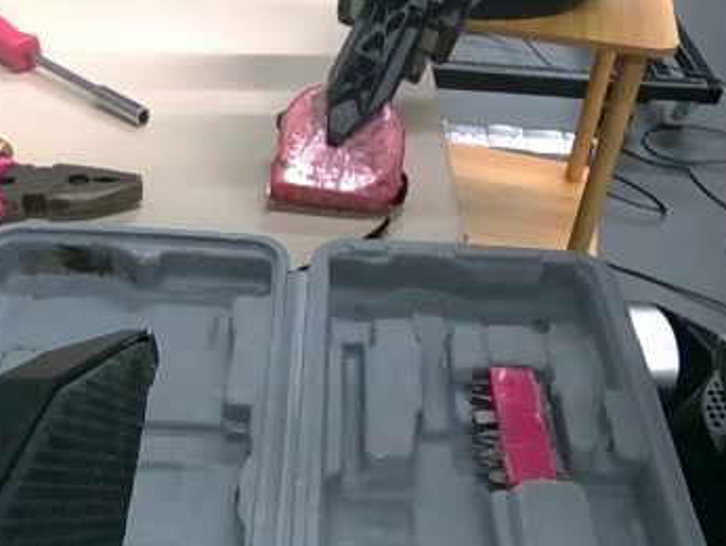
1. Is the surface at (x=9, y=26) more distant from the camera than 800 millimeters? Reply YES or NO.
NO
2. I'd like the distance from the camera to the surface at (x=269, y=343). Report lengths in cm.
28.9 centimeters
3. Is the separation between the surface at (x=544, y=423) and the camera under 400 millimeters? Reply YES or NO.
YES
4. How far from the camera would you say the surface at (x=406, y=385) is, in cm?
27.9 centimeters
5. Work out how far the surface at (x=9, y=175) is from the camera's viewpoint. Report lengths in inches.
14.0 inches
